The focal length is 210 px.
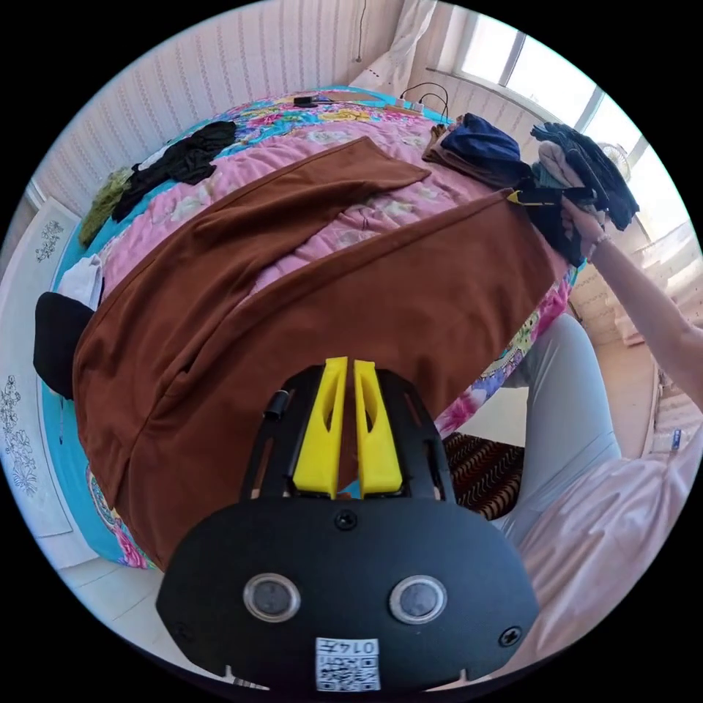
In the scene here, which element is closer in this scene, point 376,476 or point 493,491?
point 376,476

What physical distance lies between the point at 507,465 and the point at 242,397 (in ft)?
1.695

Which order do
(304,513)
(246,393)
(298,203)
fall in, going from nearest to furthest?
(304,513) → (246,393) → (298,203)

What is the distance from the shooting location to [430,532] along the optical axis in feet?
0.138

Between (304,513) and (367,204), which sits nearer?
(304,513)

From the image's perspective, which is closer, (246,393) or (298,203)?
(246,393)

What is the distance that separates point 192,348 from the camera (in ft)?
0.687

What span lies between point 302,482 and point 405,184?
508 mm

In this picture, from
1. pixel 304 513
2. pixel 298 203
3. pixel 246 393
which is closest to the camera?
pixel 304 513

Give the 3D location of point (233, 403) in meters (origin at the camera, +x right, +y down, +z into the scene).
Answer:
(-0.146, 0.053, 0.216)

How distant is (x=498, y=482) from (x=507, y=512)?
0.075 m

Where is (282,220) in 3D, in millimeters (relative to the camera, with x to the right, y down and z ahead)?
(-127, -237, 295)

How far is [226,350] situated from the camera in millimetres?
226

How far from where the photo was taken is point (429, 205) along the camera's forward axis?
325 mm

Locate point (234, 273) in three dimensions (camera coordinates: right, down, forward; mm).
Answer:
(-171, -119, 246)

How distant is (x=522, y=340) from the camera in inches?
12.40

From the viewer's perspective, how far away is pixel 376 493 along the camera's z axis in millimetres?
61

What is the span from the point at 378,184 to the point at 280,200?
6.99 inches

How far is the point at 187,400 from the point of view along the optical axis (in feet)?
0.688

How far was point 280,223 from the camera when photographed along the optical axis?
29.6 cm

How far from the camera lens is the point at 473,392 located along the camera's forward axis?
11.61 inches

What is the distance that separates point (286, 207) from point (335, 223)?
0.294 ft

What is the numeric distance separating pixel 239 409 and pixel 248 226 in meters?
0.296
